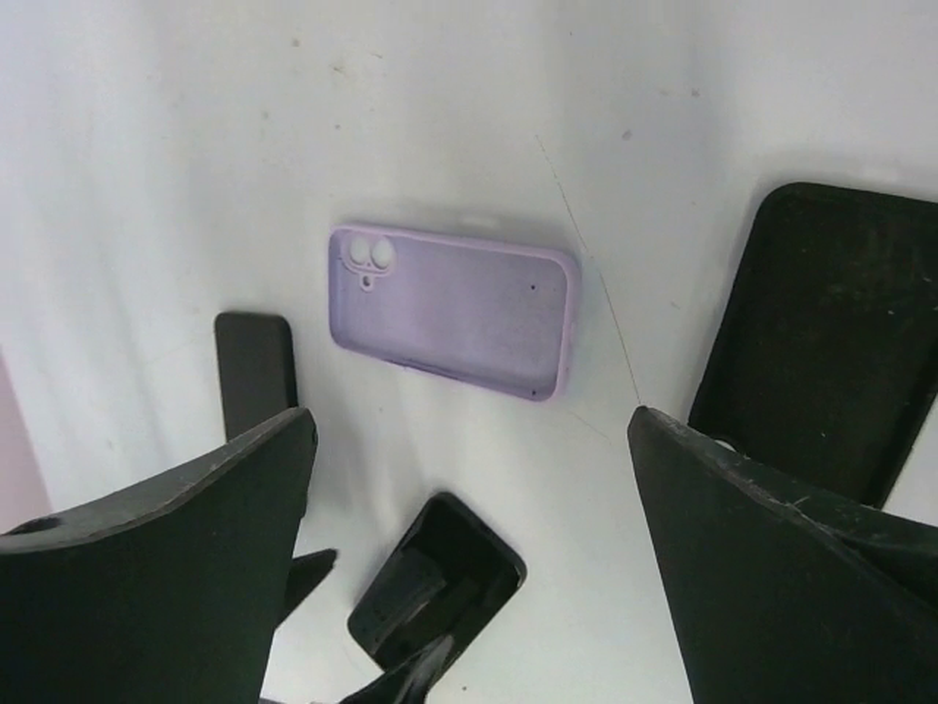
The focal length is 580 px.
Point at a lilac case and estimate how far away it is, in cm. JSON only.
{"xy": [477, 311], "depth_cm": 30.5}
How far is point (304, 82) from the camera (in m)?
0.337
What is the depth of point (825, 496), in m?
0.086
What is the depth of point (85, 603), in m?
0.064
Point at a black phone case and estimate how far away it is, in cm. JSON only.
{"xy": [818, 385], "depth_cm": 22.2}
